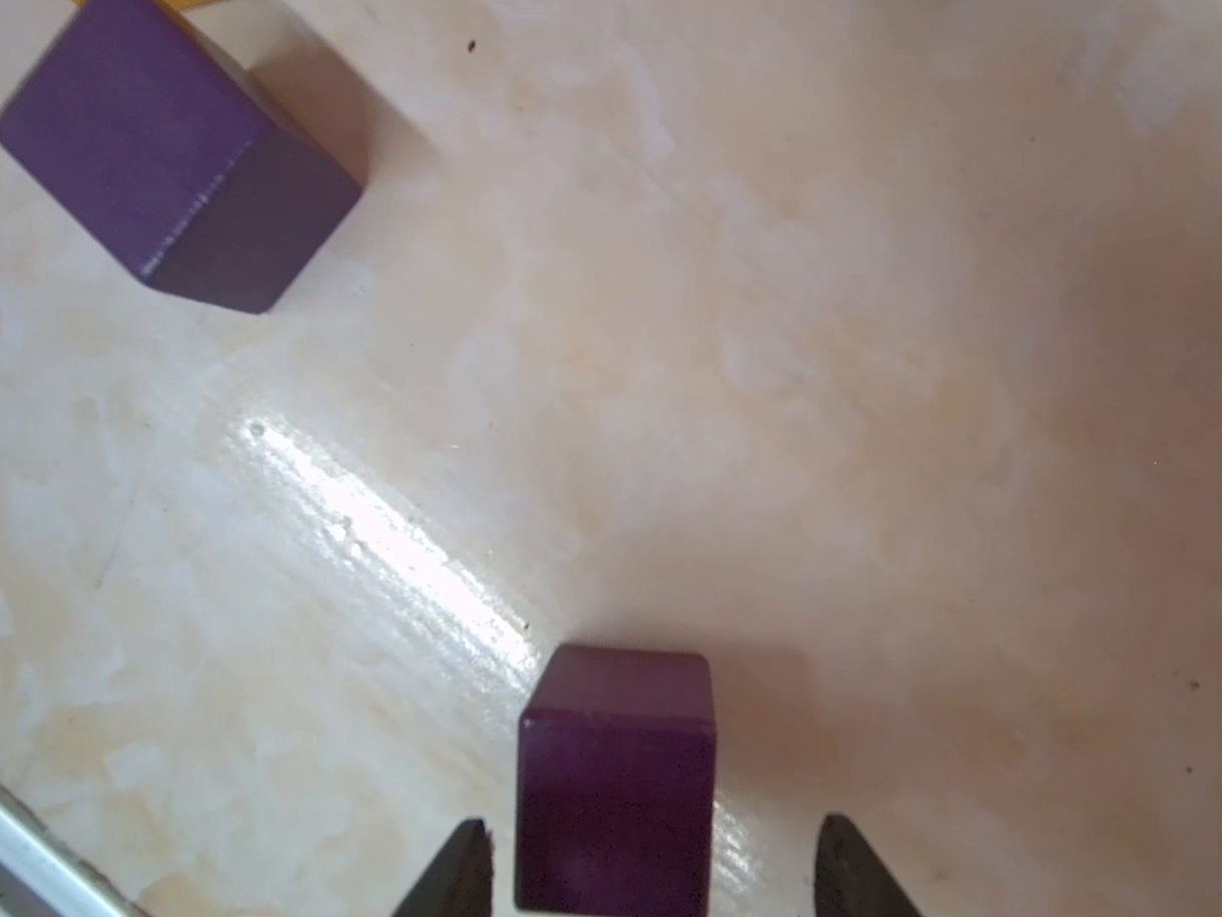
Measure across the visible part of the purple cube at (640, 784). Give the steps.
Real size ≈ 2.9 cm
Edge pixels: (519, 778), (713, 788)
Apparent size = √((713 - 519)² + (788 - 778)²) = 194 px
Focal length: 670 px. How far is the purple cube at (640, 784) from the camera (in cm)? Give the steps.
Depth = focal length · real size / apparent size = 670 · 2.9 / 194 = 10.0 cm
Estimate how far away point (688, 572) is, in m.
0.126
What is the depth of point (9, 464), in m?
0.128
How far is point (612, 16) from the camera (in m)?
0.120
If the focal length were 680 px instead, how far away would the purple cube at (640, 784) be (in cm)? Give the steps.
Depth = focal length · real size / apparent size = 680 · 2.9 / 194 = 10.2 cm
